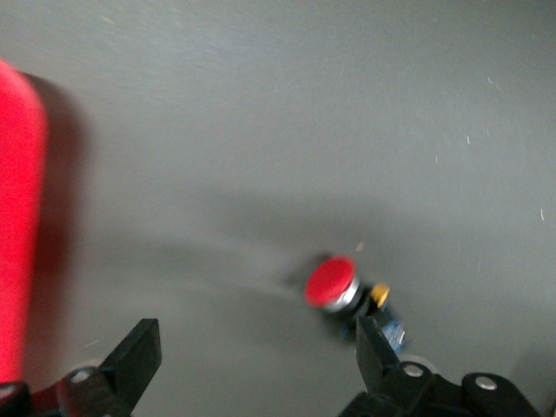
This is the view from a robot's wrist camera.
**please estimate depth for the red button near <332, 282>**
0.218 m

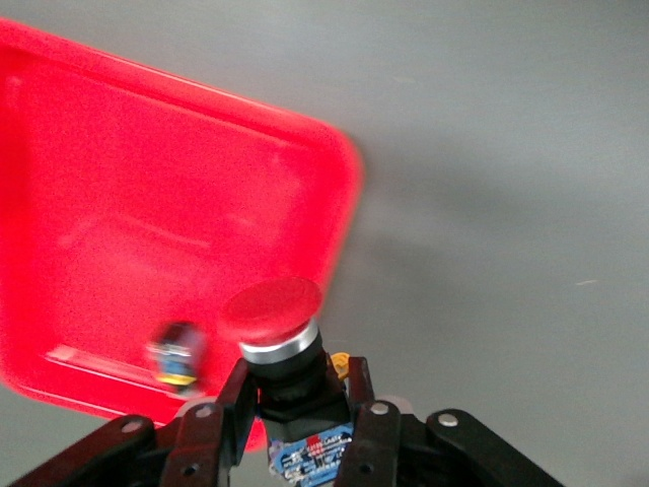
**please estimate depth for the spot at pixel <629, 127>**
0.261 m

